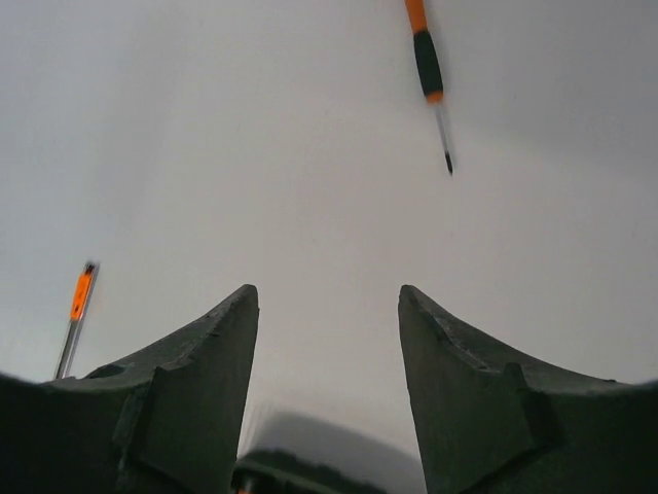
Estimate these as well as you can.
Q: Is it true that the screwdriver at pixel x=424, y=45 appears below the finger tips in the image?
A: No.
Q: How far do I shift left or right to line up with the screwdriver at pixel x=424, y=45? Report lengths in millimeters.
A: Right 63mm.
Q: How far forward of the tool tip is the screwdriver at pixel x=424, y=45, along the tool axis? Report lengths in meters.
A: 0.184m.
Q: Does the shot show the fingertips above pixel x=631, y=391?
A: Yes.
